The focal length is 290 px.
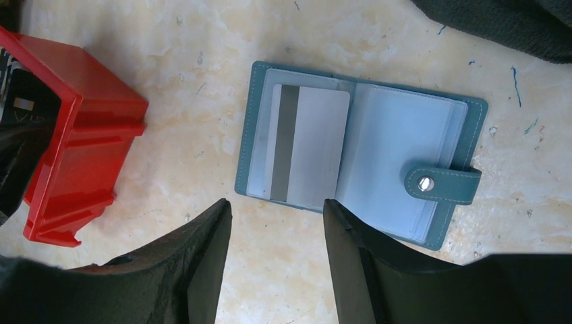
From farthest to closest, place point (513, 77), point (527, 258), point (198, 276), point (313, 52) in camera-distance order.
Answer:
point (313, 52) > point (513, 77) > point (198, 276) > point (527, 258)

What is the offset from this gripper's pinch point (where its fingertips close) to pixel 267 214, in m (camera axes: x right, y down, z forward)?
(-0.012, 0.023, 0.099)

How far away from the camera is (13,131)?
0.609 ft

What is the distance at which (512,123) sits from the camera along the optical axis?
178 mm

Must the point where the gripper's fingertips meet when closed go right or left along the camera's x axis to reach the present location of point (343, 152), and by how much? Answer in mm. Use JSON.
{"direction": "right", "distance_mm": 45}

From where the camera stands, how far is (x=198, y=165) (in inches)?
10.39

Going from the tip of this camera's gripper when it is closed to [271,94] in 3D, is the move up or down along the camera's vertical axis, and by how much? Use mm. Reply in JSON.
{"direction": "up", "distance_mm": 71}

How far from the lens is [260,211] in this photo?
0.250m

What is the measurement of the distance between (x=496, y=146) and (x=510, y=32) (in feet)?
0.235

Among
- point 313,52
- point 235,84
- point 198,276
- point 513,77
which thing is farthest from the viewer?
point 235,84

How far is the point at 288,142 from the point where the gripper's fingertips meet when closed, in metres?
0.074

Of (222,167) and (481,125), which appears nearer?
(481,125)

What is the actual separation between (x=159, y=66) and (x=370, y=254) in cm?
25.4

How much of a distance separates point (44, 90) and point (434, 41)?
28.5 centimetres

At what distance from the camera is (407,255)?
0.077 meters

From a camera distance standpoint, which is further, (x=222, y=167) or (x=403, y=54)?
(x=222, y=167)

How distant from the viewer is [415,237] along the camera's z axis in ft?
0.647

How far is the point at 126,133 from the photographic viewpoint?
259 millimetres

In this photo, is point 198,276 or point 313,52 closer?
point 198,276

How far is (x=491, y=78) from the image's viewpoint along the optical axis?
0.584 feet

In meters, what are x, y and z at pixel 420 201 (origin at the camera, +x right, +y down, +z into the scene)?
(0.089, 0.025, 0.192)

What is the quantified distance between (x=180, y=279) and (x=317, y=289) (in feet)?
0.633

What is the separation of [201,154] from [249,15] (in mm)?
123

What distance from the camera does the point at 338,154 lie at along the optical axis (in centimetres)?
20.8

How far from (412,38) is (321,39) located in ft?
0.200

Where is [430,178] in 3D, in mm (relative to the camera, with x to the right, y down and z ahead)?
(89, 9, 179)

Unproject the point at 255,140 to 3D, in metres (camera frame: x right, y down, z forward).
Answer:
(-0.023, -0.018, 0.217)
